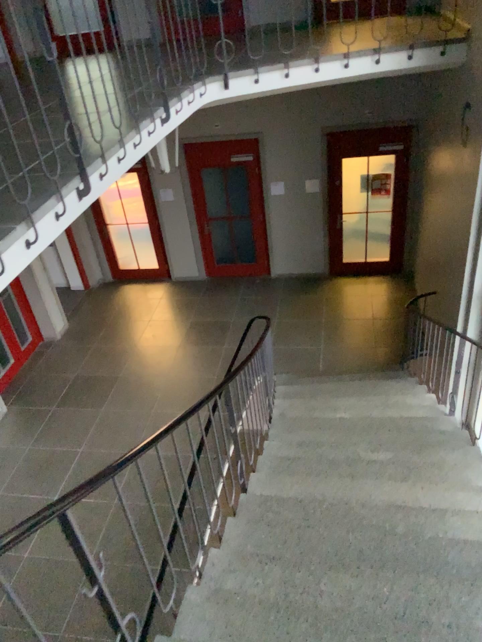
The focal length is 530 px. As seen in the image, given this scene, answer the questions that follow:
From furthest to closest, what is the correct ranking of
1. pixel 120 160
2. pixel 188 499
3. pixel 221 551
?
pixel 120 160 → pixel 221 551 → pixel 188 499

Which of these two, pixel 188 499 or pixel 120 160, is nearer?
pixel 188 499

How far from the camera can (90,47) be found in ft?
9.36

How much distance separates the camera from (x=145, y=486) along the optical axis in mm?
1887

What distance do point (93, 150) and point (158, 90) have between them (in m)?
1.01

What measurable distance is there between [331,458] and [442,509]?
958mm

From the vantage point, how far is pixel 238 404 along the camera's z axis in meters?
3.56

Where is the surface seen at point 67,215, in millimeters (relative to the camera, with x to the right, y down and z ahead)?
(-888, -508, 2736)

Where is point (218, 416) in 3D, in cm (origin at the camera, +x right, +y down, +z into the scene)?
(-12, 56, 289)

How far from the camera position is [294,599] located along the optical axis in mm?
2246

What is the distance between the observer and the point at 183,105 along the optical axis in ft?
13.8

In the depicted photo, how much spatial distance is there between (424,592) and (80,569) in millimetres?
1588

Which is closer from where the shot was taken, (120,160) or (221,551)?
(221,551)

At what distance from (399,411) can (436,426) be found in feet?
1.44

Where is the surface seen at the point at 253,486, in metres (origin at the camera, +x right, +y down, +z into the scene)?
(0.09, 1.09, 3.34)

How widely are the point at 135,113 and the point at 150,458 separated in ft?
8.04

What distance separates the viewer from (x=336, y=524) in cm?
288

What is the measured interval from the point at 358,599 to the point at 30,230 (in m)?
2.18

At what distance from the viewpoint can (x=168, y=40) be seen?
155 inches

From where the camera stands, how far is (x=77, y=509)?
144 cm

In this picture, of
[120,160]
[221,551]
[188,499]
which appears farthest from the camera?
[120,160]

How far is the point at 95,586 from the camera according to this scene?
1.56 m
